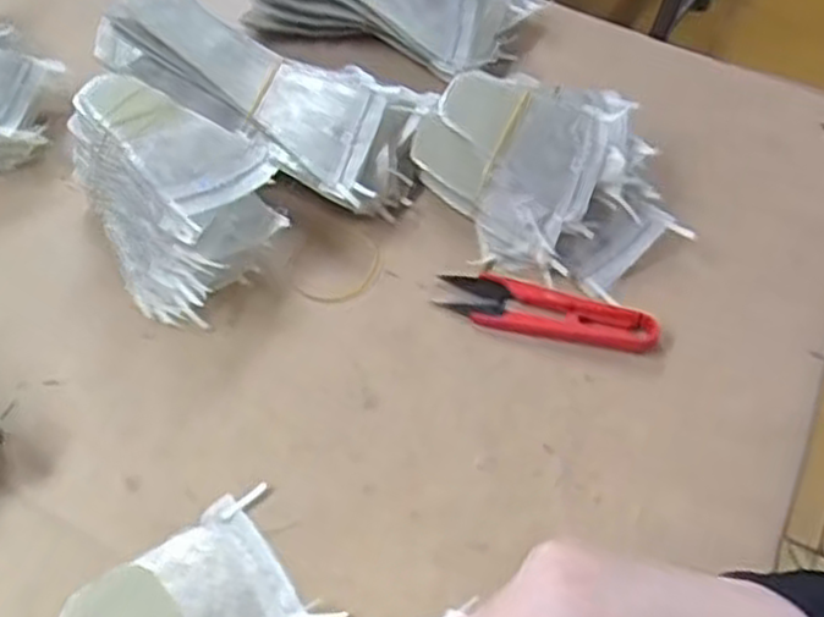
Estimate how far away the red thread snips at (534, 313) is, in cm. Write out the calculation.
Endpoints: (440, 280), (660, 329)
Actual size: about 12.1 cm
Size in the image = sqrt((660 - 440)^2 + (329 - 280)^2) = 225 px
Focal length: about 930 px
Distance = focal length * actual size / size in the image = 930 * 12.1 / 225 = 50.0 cm
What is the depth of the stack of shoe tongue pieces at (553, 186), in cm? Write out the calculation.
Endpoints: (452, 82), (611, 302)
Actual size: about 15.2 cm
Size in the image = sqrt((611 - 452)^2 + (302 - 82)^2) = 271 px
Distance = focal length * actual size / size in the image = 930 * 15.2 / 271 = 52.2 cm
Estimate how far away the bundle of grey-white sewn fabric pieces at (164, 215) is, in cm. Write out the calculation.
Endpoints: (93, 77), (204, 326)
Actual size: about 14.6 cm
Size in the image = sqrt((204 - 93)^2 + (326 - 77)^2) = 273 px
Distance = focal length * actual size / size in the image = 930 * 14.6 / 273 = 49.7 cm
